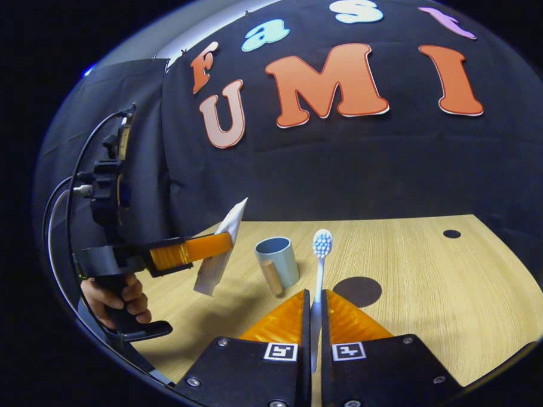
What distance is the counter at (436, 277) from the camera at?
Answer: 22.1 cm
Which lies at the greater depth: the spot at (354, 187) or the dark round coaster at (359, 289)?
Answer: the spot at (354, 187)
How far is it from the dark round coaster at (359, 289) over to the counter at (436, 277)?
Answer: 15.1 cm
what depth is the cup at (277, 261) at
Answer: 32.9 cm
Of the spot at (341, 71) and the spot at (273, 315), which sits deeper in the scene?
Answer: the spot at (341, 71)
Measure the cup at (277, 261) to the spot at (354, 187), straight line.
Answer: 37.8 cm
